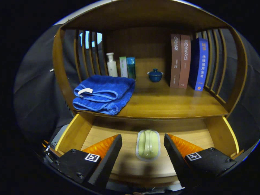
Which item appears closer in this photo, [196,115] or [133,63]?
[196,115]

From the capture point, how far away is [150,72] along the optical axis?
1.296ft

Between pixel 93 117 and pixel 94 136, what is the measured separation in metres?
0.099

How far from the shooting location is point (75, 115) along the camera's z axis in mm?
266

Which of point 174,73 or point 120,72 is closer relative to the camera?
point 174,73

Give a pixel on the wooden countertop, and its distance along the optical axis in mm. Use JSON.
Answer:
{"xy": [162, 104], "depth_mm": 242}

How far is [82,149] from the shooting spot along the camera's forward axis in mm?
239

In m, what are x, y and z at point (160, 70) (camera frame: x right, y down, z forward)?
(0.168, -0.180, 0.464)

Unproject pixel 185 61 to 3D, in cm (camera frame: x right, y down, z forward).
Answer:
(20.0, -16.1, 26.2)

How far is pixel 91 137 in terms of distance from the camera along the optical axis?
0.290 metres

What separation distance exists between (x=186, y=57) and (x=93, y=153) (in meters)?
0.394

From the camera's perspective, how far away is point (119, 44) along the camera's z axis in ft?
1.404

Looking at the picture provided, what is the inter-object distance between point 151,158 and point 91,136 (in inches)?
9.54

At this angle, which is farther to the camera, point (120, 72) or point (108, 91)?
point (120, 72)

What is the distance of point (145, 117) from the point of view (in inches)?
8.11

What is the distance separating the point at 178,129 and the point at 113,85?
283 mm

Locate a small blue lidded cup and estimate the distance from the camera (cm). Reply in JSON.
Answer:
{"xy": [155, 75], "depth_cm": 36.1}

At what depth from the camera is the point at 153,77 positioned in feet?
1.223

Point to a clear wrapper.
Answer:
[148,145]

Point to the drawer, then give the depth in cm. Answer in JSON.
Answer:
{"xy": [76, 133], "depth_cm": 24.0}

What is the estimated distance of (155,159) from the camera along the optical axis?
0.616ft

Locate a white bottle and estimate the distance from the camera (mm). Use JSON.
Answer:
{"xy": [111, 65], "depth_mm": 393}

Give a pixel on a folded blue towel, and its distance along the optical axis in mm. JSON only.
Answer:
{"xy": [104, 93], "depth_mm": 244}
